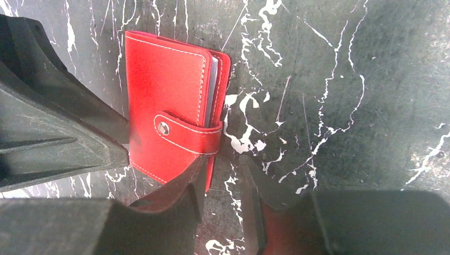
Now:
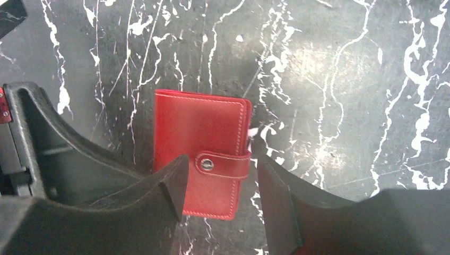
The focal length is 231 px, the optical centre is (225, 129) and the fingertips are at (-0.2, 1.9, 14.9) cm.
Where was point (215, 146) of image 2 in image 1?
[175, 109]
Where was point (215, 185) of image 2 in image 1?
[174, 154]
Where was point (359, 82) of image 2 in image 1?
[404, 39]
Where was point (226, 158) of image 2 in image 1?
[183, 127]
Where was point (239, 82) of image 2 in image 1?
[218, 27]
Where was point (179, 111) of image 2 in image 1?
[142, 59]
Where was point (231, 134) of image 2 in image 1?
[191, 97]
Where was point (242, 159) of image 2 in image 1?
[204, 131]
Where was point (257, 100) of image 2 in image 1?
[238, 56]
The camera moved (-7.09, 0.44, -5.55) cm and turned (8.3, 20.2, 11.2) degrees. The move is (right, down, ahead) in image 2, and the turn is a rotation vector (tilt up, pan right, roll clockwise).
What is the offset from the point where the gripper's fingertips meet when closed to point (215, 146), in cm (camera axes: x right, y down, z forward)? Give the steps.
Match in image 1: (175, 109)
Lens distortion: small
Corrected for the turn = (175, 109) rotated by (-8.3, -20.2, -11.2) degrees = (79, 163)
Shift in x = 79 - 215 = -136 px
Pixels from centre = 79 - 225 = -146 px
Depth = (focal length * move right - pixels from centre * move ahead) / shift = (231 * (-7.09) - (-146) * (-5.55)) / (-136) = (-1637.79 - 810.3) / (-136) = -2448.09 / (-136) = 18.0 cm
Right of the camera = (x - centre x) * depth / focal length = (215 - 225) * 18.0 / 231 = -0.8 cm
Down from the camera = (y - centre y) * depth / focal length = (146 - 129) * 18.0 / 231 = 1.3 cm
From the fingertips = (right, down, depth) - fingertips = (-0.8, 1.3, 18.0) - (-0.2, 1.9, 14.9) = (-0.6, -0.6, 3.1) cm
Is that point where the fingertips would close? no
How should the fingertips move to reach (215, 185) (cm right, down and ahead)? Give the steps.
Match in image 1: (174, 154)
Lens distortion: small
Corrected for the turn = (174, 154) rotated by (-8.3, -20.2, -11.2) degrees = (85, 216)
Shift in x = 85 - 215 = -130 px
Pixels from centre = 85 - 225 = -140 px
Depth = (focal length * move right - pixels from centre * move ahead) / shift = (231 * (-7.09) - (-140) * (-5.55)) / (-130) = (-1637.79 - 777) / (-130) = -2414.79 / (-130) = 18.6 cm
Right of the camera = (x - centre x) * depth / focal length = (215 - 225) * 18.6 / 231 = -0.8 cm
Down from the camera = (y - centre y) * depth / focal length = (185 - 129) * 18.6 / 231 = 4.5 cm
From the fingertips = (right, down, depth) - fingertips = (-0.8, 4.5, 18.6) - (-0.2, 1.9, 14.9) = (-0.6, 2.6, 3.7) cm
Is that point where the fingertips would close? no
